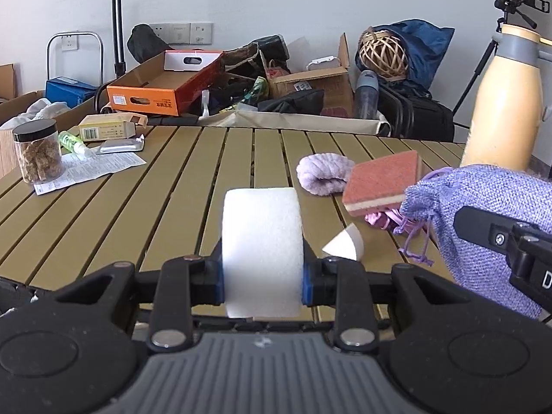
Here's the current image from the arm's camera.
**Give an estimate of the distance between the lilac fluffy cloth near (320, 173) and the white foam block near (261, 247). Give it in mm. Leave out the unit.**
358

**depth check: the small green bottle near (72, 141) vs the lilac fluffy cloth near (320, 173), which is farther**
small green bottle

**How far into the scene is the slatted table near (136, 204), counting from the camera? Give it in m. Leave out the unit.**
0.433

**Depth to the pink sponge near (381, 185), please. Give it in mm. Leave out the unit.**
380

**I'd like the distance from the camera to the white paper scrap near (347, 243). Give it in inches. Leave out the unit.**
13.3

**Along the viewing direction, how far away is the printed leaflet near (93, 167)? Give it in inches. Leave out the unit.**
20.7

